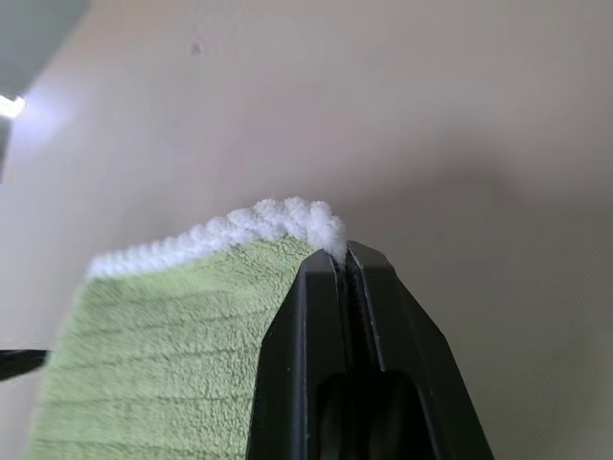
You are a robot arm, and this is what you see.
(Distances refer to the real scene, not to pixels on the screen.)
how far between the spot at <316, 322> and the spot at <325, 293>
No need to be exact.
7 mm
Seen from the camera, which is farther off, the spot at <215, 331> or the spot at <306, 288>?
The spot at <215, 331>
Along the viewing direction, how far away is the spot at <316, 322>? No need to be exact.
64 mm
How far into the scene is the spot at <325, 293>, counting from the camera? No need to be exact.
70 mm
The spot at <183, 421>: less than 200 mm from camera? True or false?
True
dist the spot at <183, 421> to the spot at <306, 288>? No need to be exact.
72 mm
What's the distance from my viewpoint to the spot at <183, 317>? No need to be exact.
128 mm
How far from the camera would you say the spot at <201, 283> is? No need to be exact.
125 mm
